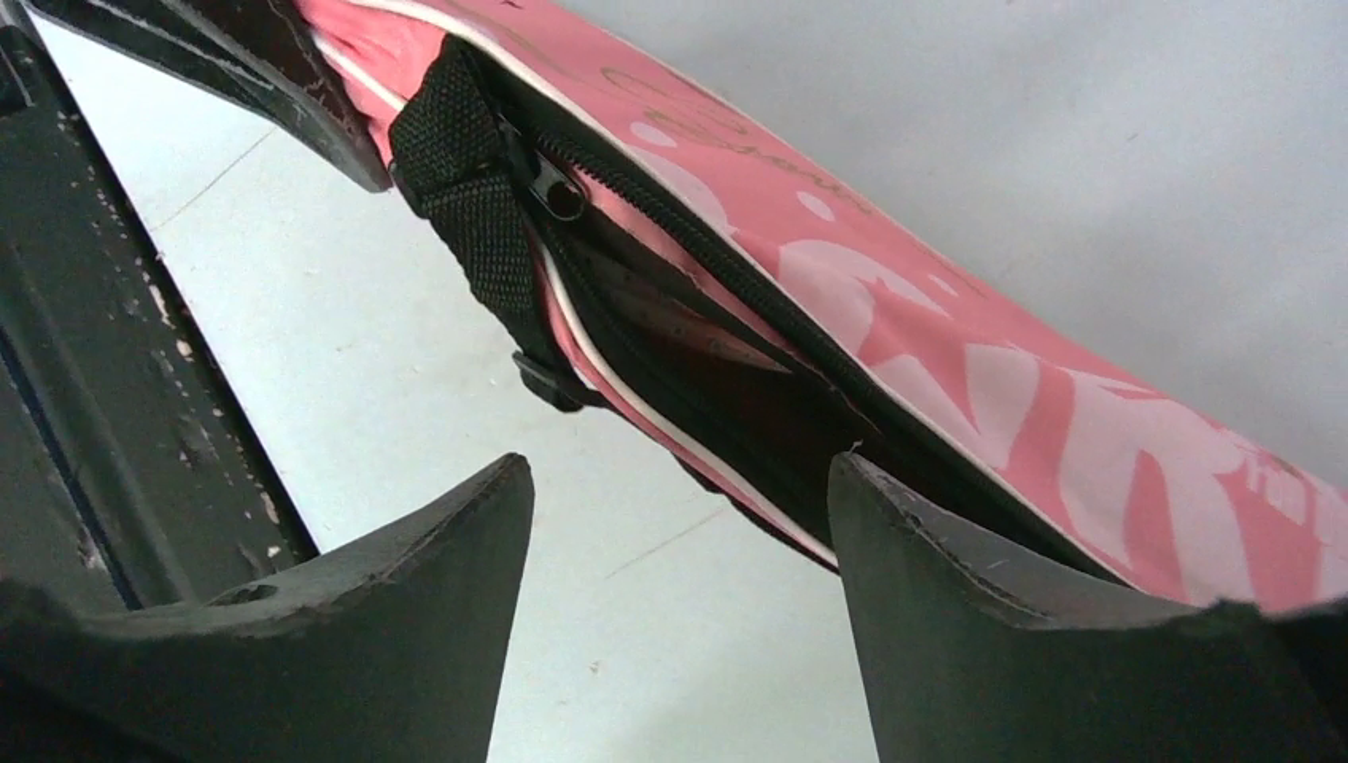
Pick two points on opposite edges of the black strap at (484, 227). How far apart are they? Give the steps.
Actual size ≈ 6.5 cm
Endpoints: (420, 90), (553, 373)
Apparent size = √((553 - 420)² + (373 - 90)²) = 313 px
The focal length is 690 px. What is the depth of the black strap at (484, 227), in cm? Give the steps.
Distance = focal length · actual size / apparent size = 690 · 6.5 / 313 = 14.3 cm
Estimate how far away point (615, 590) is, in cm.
29.2
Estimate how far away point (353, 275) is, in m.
0.31
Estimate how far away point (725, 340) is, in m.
0.16
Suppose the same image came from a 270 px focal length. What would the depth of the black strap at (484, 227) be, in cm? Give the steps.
Distance = focal length · actual size / apparent size = 270 · 6.5 / 313 = 5.6 cm
